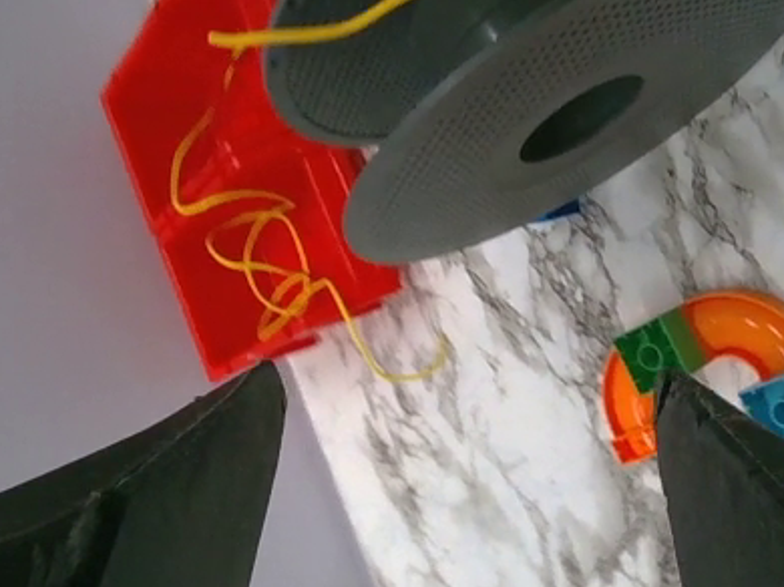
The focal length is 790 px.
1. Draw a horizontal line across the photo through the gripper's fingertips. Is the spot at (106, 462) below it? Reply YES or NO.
YES
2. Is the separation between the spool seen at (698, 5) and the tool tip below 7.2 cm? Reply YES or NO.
NO
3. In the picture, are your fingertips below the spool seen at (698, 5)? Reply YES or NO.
YES
